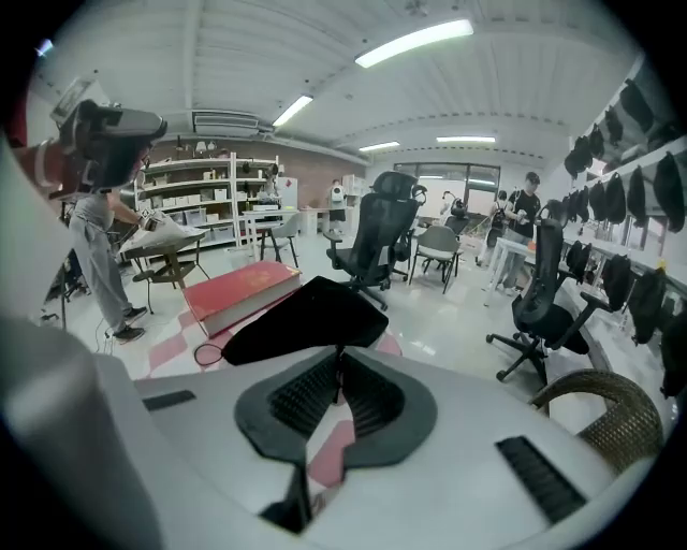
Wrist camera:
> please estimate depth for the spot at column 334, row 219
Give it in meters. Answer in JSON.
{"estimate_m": 4.615}
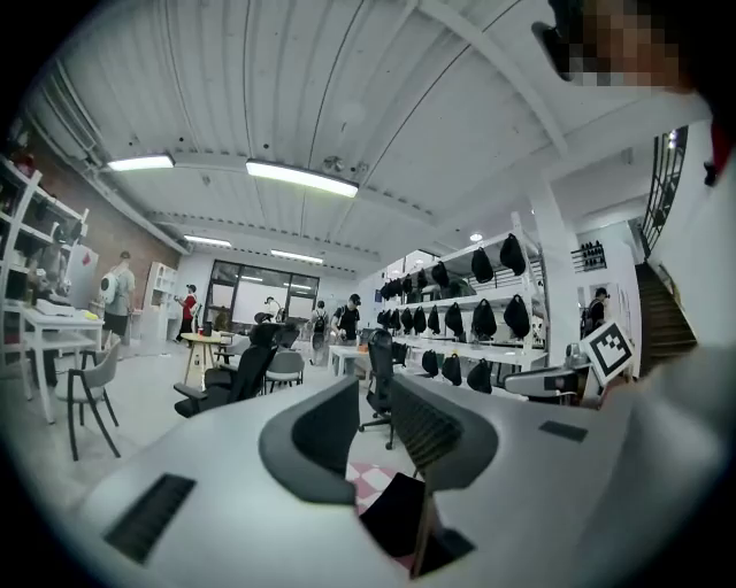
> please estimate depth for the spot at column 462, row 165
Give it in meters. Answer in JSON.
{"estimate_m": 1.550}
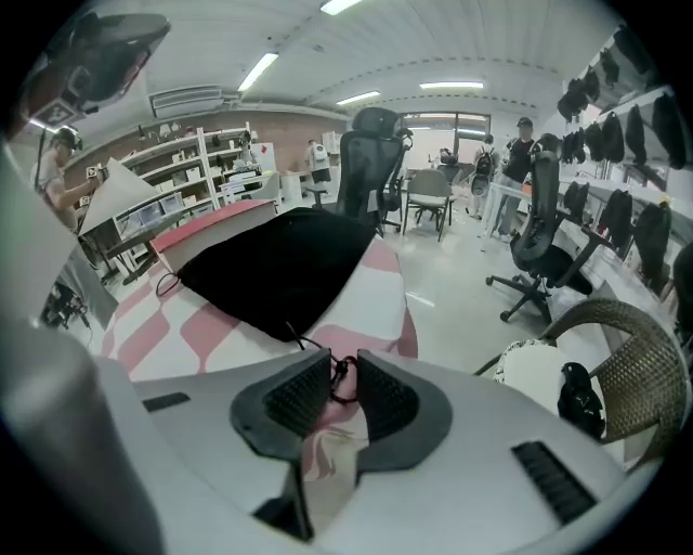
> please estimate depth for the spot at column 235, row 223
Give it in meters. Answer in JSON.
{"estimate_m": 0.287}
